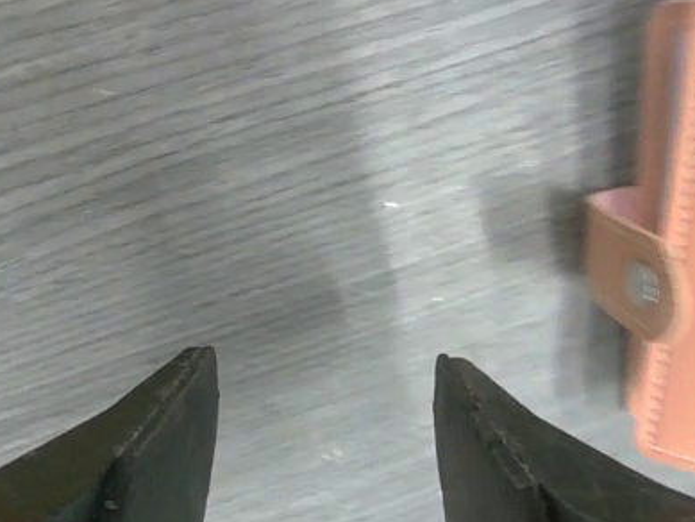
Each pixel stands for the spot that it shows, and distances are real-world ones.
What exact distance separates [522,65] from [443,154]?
2.6 centimetres

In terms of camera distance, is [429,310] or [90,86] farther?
[429,310]

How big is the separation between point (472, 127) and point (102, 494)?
0.399 ft

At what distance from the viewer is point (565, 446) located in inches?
3.76

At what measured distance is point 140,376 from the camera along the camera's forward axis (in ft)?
0.563

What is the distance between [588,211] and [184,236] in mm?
93

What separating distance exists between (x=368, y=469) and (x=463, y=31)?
106 millimetres

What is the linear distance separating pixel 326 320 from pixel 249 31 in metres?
0.066

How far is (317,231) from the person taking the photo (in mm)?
172

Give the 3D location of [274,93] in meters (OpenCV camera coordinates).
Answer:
(-0.016, -0.035, 0.163)

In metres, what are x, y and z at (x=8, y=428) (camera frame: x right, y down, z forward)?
(-0.075, 0.037, 0.168)

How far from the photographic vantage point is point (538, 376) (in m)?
0.195

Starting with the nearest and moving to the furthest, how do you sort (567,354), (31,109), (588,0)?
(31,109), (588,0), (567,354)

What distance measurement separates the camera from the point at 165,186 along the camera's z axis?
16.2 cm

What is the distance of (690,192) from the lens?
0.159 m

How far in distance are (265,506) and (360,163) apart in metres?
0.086

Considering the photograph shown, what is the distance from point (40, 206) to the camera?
0.158 meters

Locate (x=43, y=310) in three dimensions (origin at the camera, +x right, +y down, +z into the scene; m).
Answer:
(-0.065, 0.011, 0.163)

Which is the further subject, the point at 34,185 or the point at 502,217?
the point at 502,217

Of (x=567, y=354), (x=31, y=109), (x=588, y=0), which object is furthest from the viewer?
(x=567, y=354)

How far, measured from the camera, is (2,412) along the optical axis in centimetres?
16.7

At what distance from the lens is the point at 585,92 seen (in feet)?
0.585

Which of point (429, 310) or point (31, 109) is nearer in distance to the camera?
point (31, 109)
